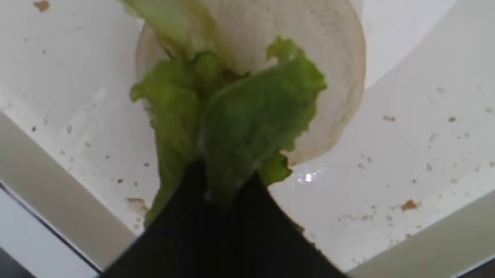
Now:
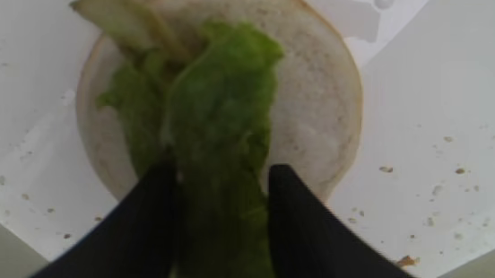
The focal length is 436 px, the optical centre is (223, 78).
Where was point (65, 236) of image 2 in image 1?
[118, 181]
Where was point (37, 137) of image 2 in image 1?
[99, 90]
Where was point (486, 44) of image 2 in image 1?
[467, 6]
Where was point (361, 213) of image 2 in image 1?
[369, 159]
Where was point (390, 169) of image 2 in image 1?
[392, 118]
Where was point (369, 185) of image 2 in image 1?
[374, 132]
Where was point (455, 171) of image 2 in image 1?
[448, 120]
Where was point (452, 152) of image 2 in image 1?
[444, 102]
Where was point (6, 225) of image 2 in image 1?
[69, 170]
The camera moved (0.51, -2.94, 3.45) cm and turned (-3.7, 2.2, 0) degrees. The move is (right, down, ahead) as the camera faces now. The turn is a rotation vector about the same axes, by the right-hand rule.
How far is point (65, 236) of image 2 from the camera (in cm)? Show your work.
Same point in image 1: (118, 181)
Lens distortion: small
Without the rotation = (118, 181) rotated by (3.7, -2.2, 0) degrees = (102, 153)
Parallax in y = 153 - 236 = -83 px
Pixels from centre = 153 - 78 = 75 px
Depth = (focal length * move down - pixels from centre * move ahead) / parallax = (436 * (-2.94) - 75 * 3.45) / (-83) = (-1281.84 - 258.75) / (-83) = -1540.59 / (-83) = 18.6 cm
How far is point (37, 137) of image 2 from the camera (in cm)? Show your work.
Same point in image 1: (99, 90)
Lens distortion: small
Without the rotation = (99, 90) rotated by (3.7, -2.2, 0) degrees = (81, 62)
Parallax in y = 62 - 137 = -75 px
Pixels from centre = 62 - 78 = -16 px
Depth = (focal length * move down - pixels from centre * move ahead) / parallax = (436 * (-2.94) - (-16) * 3.45) / (-75) = (-1281.84 - (-55.2)) / (-75) = -1226.64 / (-75) = 16.4 cm
